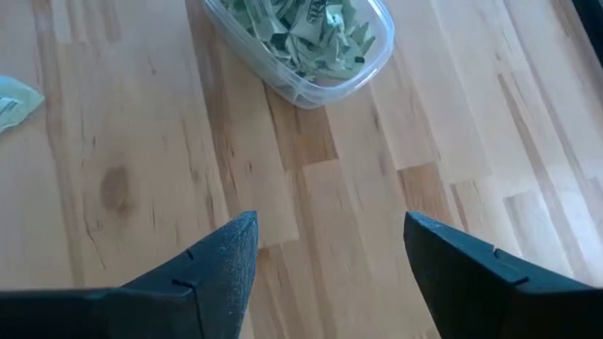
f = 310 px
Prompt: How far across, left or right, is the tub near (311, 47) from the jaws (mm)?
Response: left by 6 mm

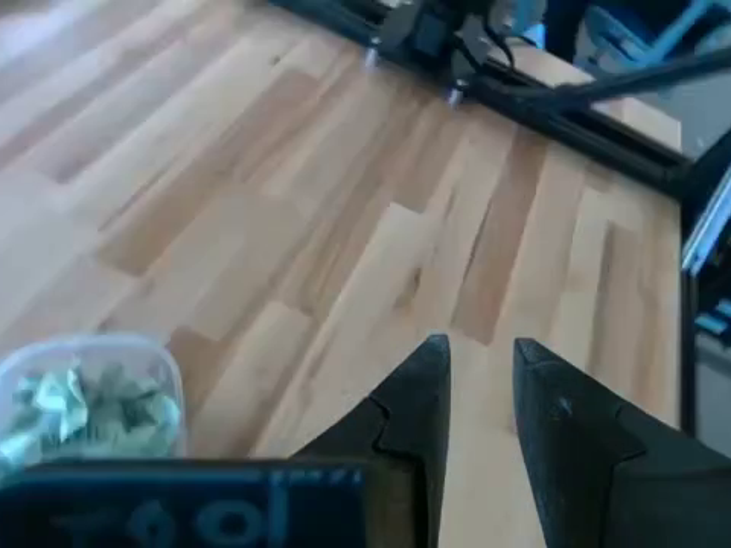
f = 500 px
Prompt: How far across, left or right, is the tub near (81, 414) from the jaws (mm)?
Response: left by 201 mm

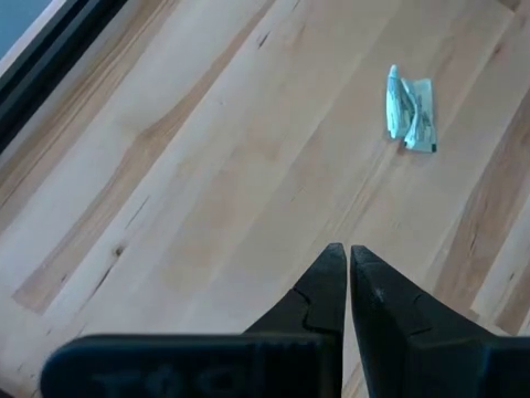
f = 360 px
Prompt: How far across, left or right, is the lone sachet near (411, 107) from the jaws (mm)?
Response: right by 65 mm

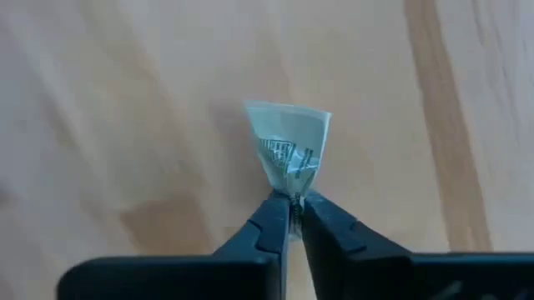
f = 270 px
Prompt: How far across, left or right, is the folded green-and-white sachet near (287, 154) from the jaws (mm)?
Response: left by 4 mm

